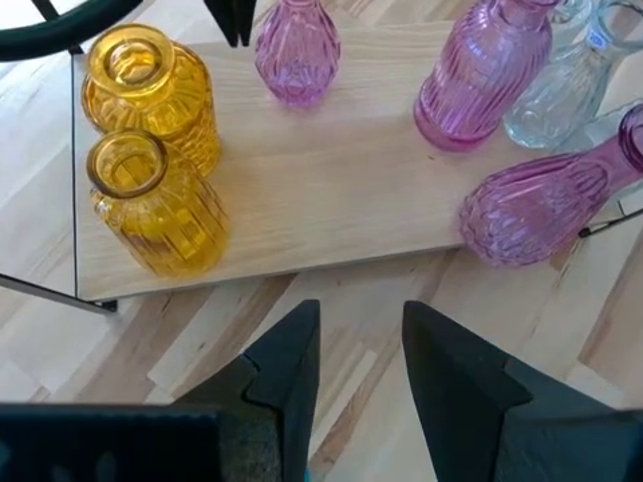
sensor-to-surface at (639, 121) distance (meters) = 0.186
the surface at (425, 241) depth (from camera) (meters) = 0.313
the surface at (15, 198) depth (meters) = 0.350
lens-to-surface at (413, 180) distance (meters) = 0.326
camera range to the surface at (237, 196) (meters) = 0.314
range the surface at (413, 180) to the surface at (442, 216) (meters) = 0.035
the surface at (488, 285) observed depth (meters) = 0.353
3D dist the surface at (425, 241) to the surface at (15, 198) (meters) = 0.326
